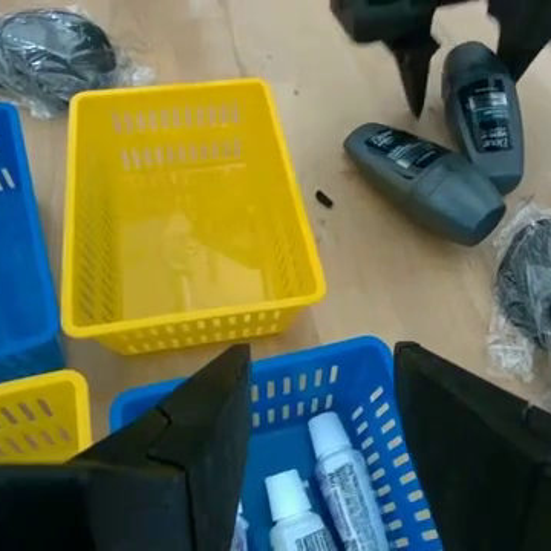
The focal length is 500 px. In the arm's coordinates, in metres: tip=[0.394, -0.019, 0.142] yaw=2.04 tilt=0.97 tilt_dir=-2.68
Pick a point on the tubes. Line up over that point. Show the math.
Tubes: pixel (331, 489)
Going straight down, the gripper lands at: (294, 489)
Offset right in the picture ≈ 0.016 m
Offset up in the picture ≈ 0.000 m
Picture right, in the arm's axes = (cos(yaw), sin(yaw)) = (cos(2.04), sin(2.04)) = (-0.452, 0.892)
Picture up, in the arm's axes = (-sin(yaw), cos(yaw)) = (-0.892, -0.452)
Move = offset right × picture right + offset up × picture up = 0.016 × (-0.452, 0.892) + 0.000 × (-0.892, -0.452) = (-0.007, 0.014) m
New position = tip + move = (0.394, -0.019) + (-0.007, 0.014) = (0.387, -0.005) m
Distance to move = √((-0.007)² + 0.014²) = 0.016 m
Already lined up (within 0.02 m)? 0.016 < 0.02, so yes
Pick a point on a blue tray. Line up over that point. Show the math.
Blue tray: pixel (381, 401)
Going straight down, the gripper lands at: (294, 489)
Offset right in the picture ≈ 0.035 m
Offset up in the picture ≈ 0.029 m
Picture right, in the arm's axes = (cos(yaw), sin(yaw)) = (cos(2.04), sin(2.04)) = (-0.452, 0.892)
Picture up, in the arm's axes = (-sin(yaw), cos(yaw)) = (-0.892, -0.452)
Move = offset right × picture right + offset up × picture up = 0.035 × (-0.452, 0.892) + 0.029 × (-0.892, -0.452) = (-0.042, 0.018) m
New position = tip + move = (0.394, -0.019) + (-0.042, 0.018) = (0.352, -0.001) m
Distance to move = √((-0.042)² + 0.018²) = 0.046 m
Already lined up (within 0.02 m)? 0.046 ≥ 0.02, so no
